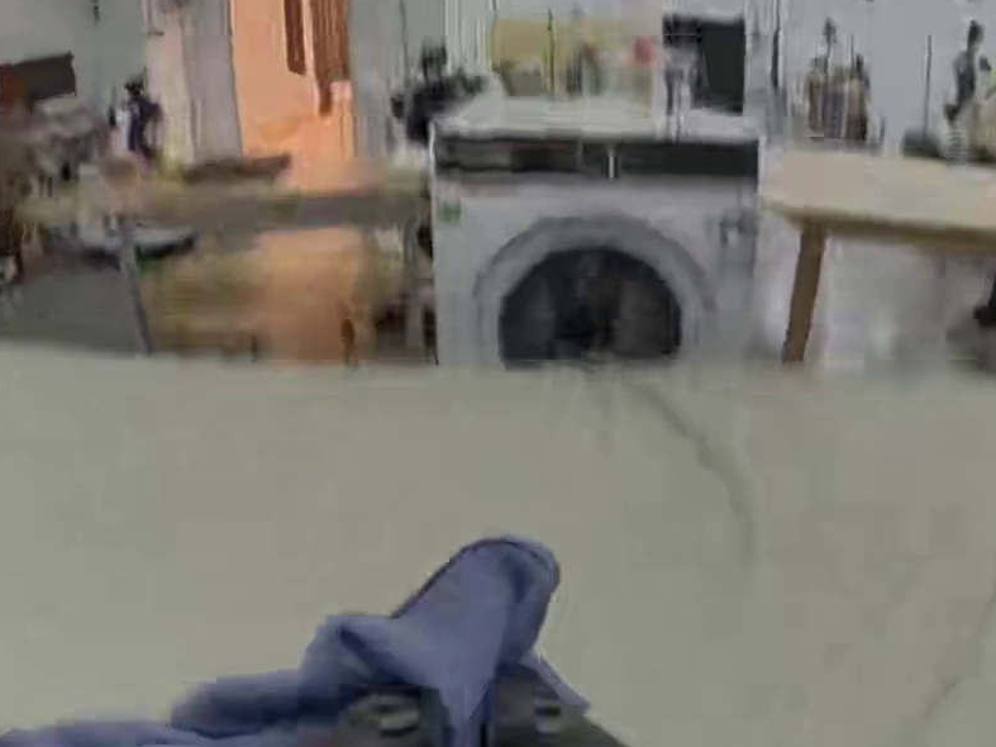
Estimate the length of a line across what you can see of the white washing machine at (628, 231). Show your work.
Real size ≈ 57.2 cm
Endpoints: (434, 228), (756, 234)
Apparent size = √((756 - 434)² + (234 - 228)²) = 322 px
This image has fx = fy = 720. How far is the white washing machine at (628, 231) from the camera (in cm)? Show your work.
Depth = focal length · real size / apparent size = 720 · 57.2 / 322 = 127.9 cm
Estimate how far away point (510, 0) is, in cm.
677.9
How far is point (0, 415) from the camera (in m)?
0.846
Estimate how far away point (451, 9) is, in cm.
578.1
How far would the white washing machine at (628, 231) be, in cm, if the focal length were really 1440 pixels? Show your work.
Depth = focal length · real size / apparent size = 1440 · 57.2 / 322 = 255.8 cm
